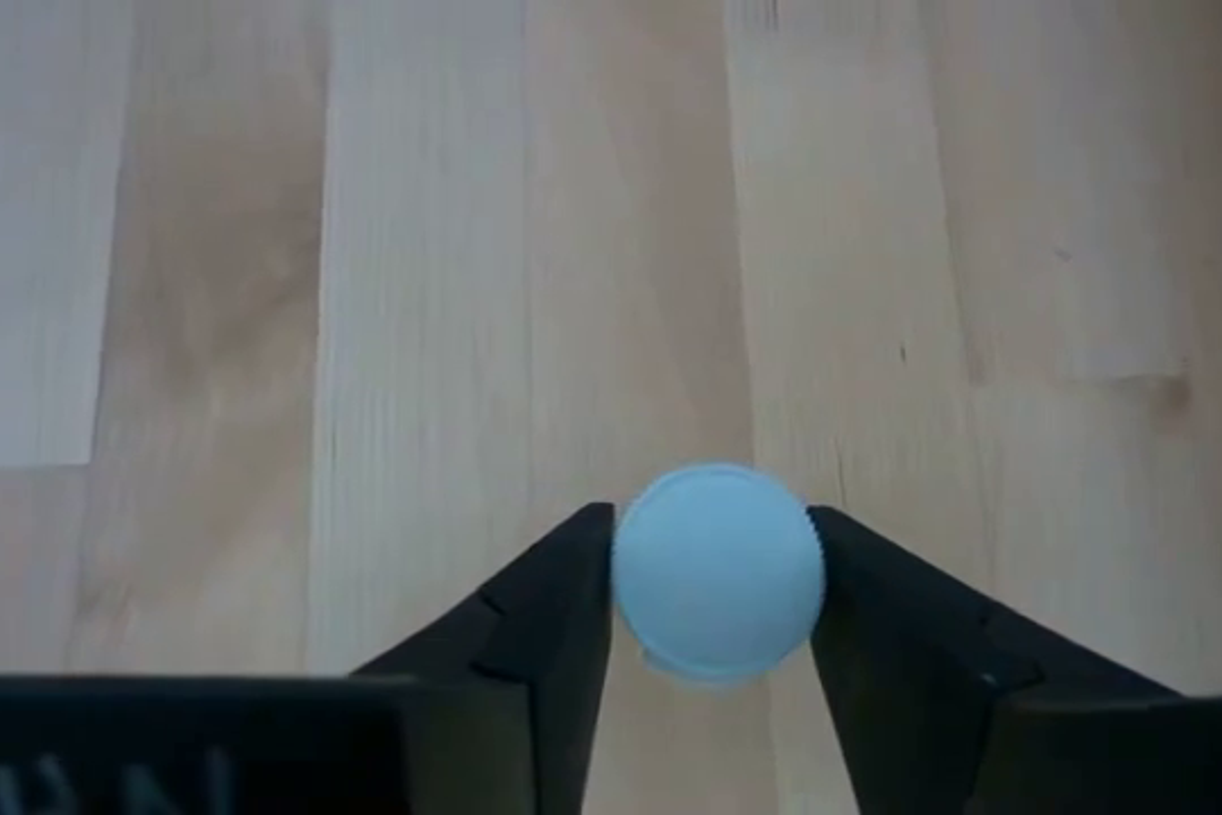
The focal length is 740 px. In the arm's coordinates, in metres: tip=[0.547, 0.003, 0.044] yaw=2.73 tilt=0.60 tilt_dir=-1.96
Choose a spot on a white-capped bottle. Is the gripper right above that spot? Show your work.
White-capped bottle: at (720, 573)
Going straight down, the gripper lands at: (712, 543)
Gap right in the picture ≈ -0.001 m
Gap up in the picture ≈ -0.005 m
Picture right, in the arm's axes = (cos(yaw), sin(yaw)) = (cos(2.73), sin(2.73)) = (-0.916, 0.400)
Picture up, in the arm's axes = (-sin(yaw), cos(yaw)) = (-0.400, -0.916)
Move = gap right × picture right + gap up × picture up = -0.001 × (-0.916, 0.400) + (-0.005) × (-0.400, -0.916) = (0.003, 0.004) m
Target = tip + move = (0.547, 0.003) + (0.003, 0.004) = (0.550, 0.007) m
Length of the move = √(0.003² + 0.004²) = 0.005 m
Lined up (within 0.02 m)? 0.005 < 0.02, so yes
